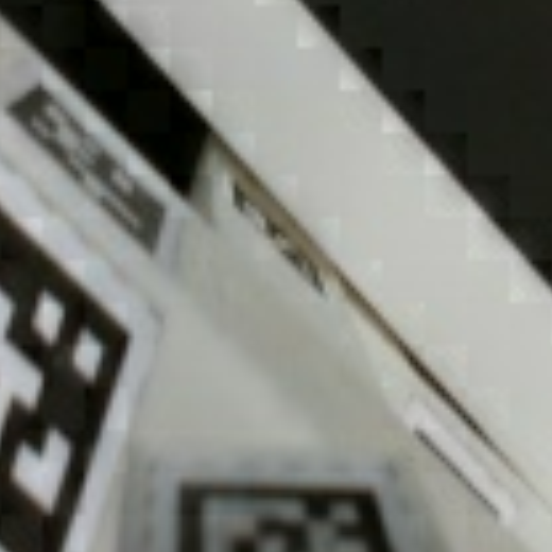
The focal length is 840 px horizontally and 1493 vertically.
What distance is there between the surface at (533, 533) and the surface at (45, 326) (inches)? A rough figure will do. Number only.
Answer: 5
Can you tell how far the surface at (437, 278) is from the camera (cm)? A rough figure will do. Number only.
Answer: 17
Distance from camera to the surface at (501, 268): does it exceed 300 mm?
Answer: no
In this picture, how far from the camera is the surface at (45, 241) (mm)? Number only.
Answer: 95
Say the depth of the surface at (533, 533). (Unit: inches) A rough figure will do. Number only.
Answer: 7
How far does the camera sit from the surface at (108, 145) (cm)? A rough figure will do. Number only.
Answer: 12
